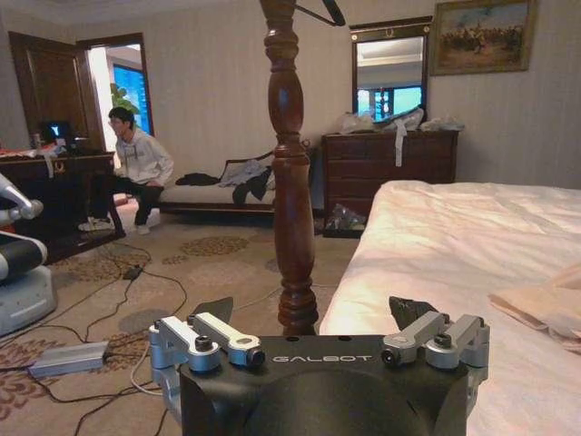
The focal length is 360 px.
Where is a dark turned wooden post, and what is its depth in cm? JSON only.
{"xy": [293, 213], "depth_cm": 83.1}
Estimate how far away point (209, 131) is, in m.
4.15
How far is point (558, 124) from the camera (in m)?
3.22
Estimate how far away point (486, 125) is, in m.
3.38
